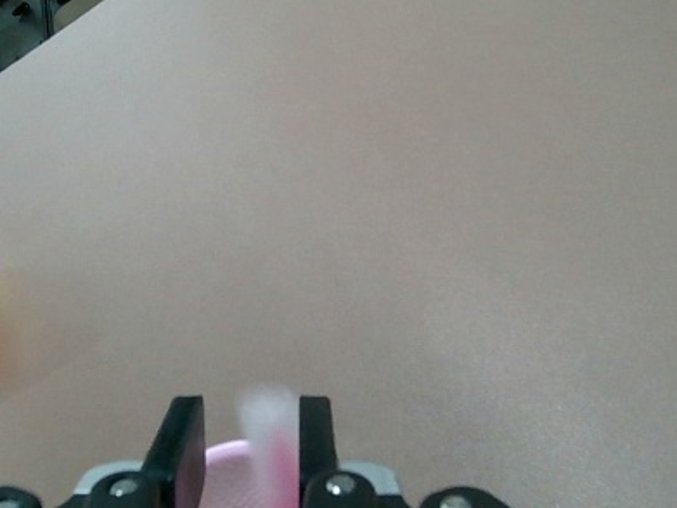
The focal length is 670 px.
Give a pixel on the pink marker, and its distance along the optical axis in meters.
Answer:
[276,455], 0.308 meters

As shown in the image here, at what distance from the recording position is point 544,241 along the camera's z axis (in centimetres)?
31.8

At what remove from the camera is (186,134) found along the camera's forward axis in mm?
492

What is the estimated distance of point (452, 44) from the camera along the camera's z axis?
42.9 cm

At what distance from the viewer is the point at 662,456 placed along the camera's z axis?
24.8 cm

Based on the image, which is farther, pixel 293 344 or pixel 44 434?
pixel 44 434

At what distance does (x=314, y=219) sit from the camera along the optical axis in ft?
1.268

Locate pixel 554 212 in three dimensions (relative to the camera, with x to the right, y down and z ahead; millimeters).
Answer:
(102, -20, 325)

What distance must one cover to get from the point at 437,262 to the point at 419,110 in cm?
11.4

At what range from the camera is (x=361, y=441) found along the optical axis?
0.971ft

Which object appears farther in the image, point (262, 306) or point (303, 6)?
point (303, 6)

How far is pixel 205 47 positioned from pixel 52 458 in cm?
35.4

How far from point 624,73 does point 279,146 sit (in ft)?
0.680

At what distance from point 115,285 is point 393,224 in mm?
187

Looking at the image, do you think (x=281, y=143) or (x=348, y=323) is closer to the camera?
(x=348, y=323)

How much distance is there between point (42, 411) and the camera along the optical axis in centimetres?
38.2

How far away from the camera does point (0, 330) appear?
44.3 centimetres

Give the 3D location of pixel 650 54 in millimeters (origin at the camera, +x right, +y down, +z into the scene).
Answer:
(164, -106, 359)
